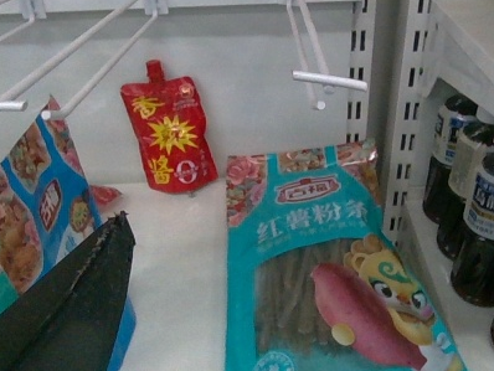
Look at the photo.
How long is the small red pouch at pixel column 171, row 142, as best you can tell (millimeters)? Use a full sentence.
End to end, the small red pouch at pixel column 171, row 142 spans about 178 millimeters.
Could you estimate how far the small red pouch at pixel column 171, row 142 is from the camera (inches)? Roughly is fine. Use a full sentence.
The camera sees the small red pouch at pixel column 171, row 142 at a depth of 25 inches.
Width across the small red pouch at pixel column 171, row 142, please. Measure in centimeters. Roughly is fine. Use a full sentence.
The small red pouch at pixel column 171, row 142 has a width of 9 centimeters.
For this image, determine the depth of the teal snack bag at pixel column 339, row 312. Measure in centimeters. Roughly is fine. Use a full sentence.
The z-distance from the camera to the teal snack bag at pixel column 339, row 312 is 43 centimeters.
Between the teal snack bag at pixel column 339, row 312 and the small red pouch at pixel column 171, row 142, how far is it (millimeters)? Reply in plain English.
Straight-line distance, the small red pouch at pixel column 171, row 142 to the teal snack bag at pixel column 339, row 312: 311 millimeters.
